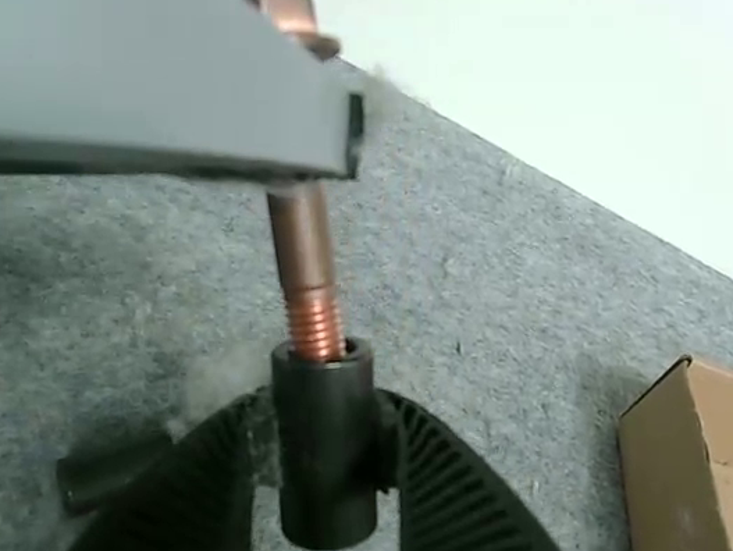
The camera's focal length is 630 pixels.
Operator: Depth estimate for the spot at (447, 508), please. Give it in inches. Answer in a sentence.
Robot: It's roughly 3.6 inches from the lens.
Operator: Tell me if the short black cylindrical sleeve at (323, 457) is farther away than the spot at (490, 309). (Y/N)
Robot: N.
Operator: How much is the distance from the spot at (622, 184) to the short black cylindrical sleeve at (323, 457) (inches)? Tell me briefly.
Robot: 15.2 inches
